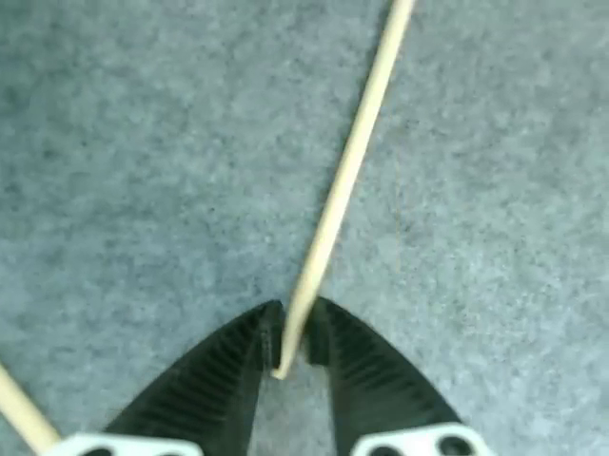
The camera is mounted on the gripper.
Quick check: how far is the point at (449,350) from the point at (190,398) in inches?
3.9

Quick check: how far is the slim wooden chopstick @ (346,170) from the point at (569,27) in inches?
3.9

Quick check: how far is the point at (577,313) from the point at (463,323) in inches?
1.8

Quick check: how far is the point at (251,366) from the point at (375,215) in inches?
2.7

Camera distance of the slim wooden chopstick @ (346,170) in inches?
5.7

